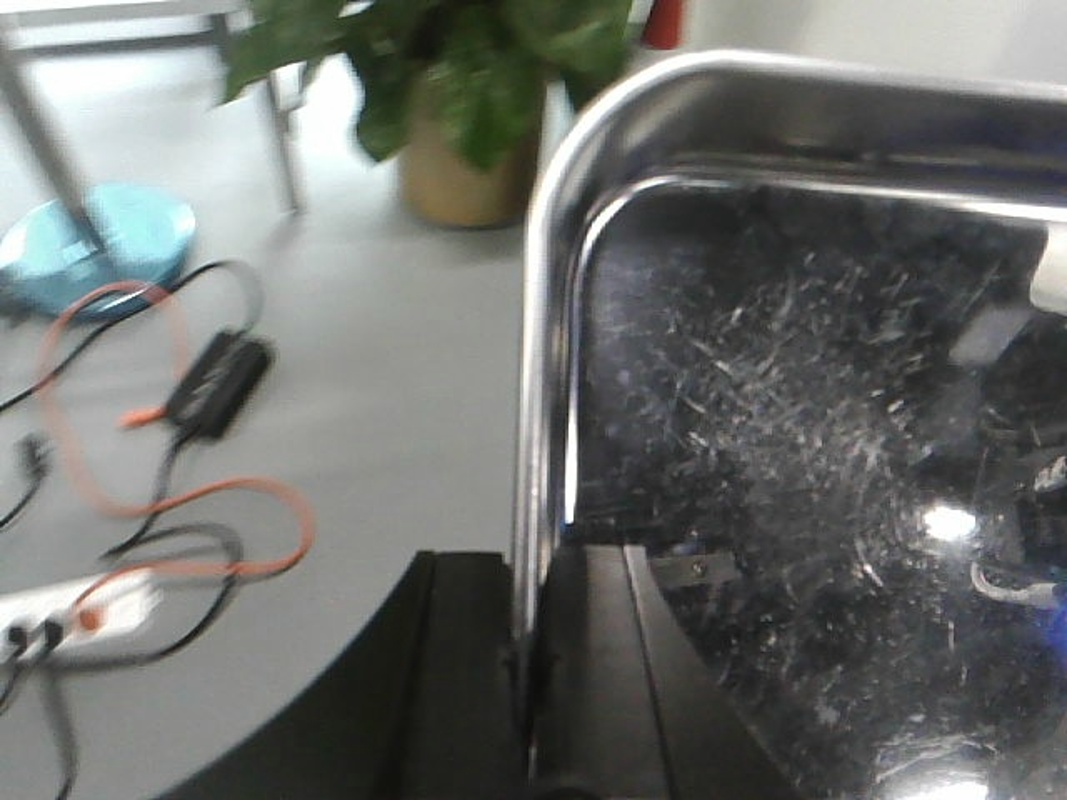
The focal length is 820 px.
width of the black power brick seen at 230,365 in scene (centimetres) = 10
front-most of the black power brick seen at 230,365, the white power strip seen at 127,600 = white power strip
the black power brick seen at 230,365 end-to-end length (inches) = 7
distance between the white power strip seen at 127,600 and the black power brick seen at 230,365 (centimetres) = 38
